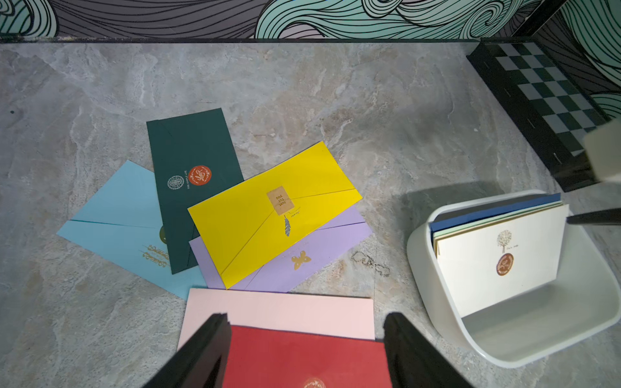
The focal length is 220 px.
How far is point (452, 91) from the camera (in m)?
0.472
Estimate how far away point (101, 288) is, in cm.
24.8
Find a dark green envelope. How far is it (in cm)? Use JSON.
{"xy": [195, 158], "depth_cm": 31.3}
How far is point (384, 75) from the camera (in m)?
0.456
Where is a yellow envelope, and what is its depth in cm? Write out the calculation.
Location: (251, 221)
Opposite edges: (207, 248), (347, 178)
Span in pixels = √((347 - 207)² + (248 - 178)²) = 157 px
Actual span ≈ 21.8 cm
Depth = focal length × actual span / span in pixels = 220 × 21.8 / 157 = 30.5 cm
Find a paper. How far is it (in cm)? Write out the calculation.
Location: (328, 316)
Opposite edges: (184, 318), (373, 309)
Span in pixels = √((373 - 184)² + (318 - 309)²) = 189 px
Actual span ≈ 22.3 cm
Depth = focal length × actual span / span in pixels = 220 × 22.3 / 189 = 26.0 cm
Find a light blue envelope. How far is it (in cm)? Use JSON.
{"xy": [115, 227], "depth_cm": 27.3}
